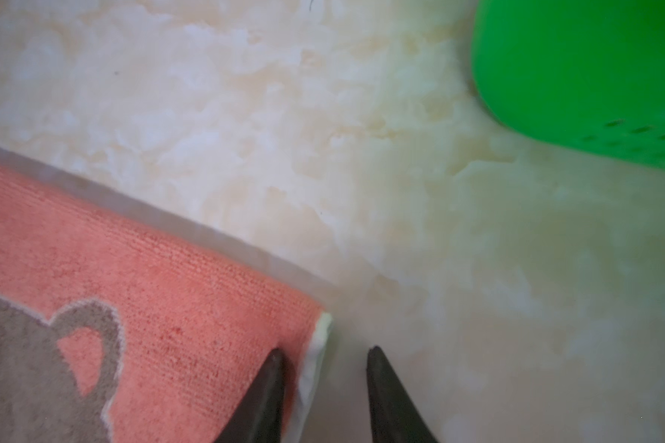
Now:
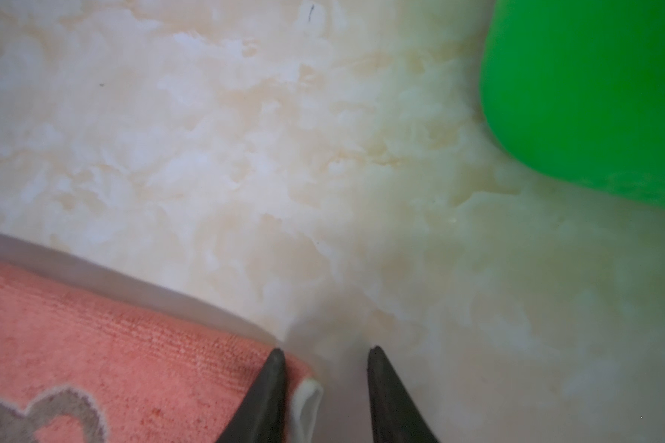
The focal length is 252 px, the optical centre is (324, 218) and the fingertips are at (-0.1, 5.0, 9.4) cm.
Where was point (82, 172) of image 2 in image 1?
[97, 152]
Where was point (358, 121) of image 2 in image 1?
[358, 99]
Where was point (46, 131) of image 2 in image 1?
[64, 117]
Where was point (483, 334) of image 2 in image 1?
[483, 297]
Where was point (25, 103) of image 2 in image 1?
[45, 91]
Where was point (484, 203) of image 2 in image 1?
[480, 171]
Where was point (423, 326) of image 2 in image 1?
[424, 290]
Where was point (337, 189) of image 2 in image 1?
[339, 162]
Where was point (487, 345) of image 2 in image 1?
[488, 308]
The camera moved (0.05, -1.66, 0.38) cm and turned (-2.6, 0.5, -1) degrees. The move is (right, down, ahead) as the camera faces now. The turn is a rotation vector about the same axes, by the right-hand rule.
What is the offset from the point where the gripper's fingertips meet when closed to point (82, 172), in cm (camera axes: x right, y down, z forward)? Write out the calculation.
Same point in image 1: (97, 152)
Lens distortion: small
Without the rotation = (97, 152) rotated by (2.6, -0.5, 1) degrees = (91, 135)
Parallax in y = 135 - 172 = -37 px
Pixels from centre = 135 - 218 = -83 px
Depth = (focal length * move down - pixels from centre * move ahead) / parallax = (252 * (-1.66) - (-83) * 0.38) / (-37) = (-418.32 - (-31.54)) / (-37) = -386.78 / (-37) = 10.5 cm
Right of the camera = (x - centre x) * depth / focal length = (82 - 324) * 10.5 / 252 = -10.1 cm
Down from the camera = (y - centre y) * depth / focal length = (172 - 218) * 10.5 / 252 = -1.9 cm
Offset = (right, down, depth) - fingertips = (-10.1, -1.9, 10.5) - (-0.1, 5.0, 9.4) = (-10.0, -6.9, 1.1) cm
Would closing now pinch that exact spot? no
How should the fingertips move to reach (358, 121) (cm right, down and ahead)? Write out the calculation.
Same point in image 1: (358, 99)
Lens distortion: small
Without the rotation = (358, 99) rotated by (2.6, -0.5, 1) degrees = (359, 85)
Parallax in y = 85 - 121 = -36 px
Pixels from centre = 85 - 218 = -133 px
Depth = (focal length * move down - pixels from centre * move ahead) / parallax = (252 * (-1.66) - (-133) * 0.38) / (-36) = (-418.32 - (-50.54)) / (-36) = -367.78 / (-36) = 10.2 cm
Right of the camera ~ 1.4 cm
Down from the camera ~ -3.7 cm
Offset = (right, down, depth) - fingertips = (1.4, -3.7, 10.2) - (-0.1, 5.0, 9.4) = (1.5, -8.7, 0.8) cm
Would closing now pinch that exact spot? no
